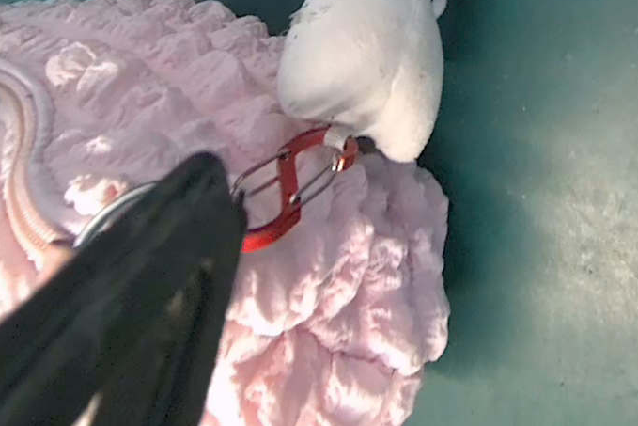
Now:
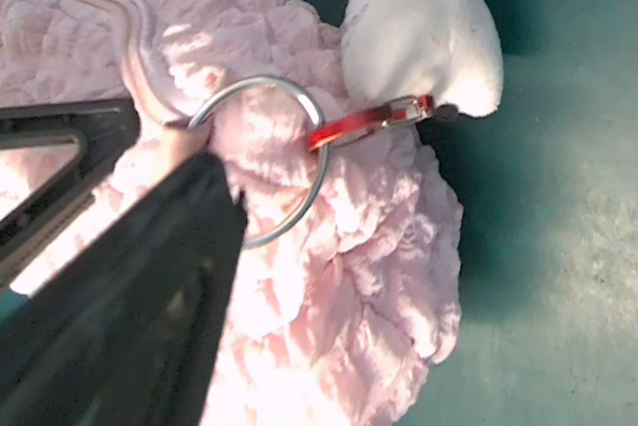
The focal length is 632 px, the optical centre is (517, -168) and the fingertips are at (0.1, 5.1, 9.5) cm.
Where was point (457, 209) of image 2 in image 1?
[440, 203]
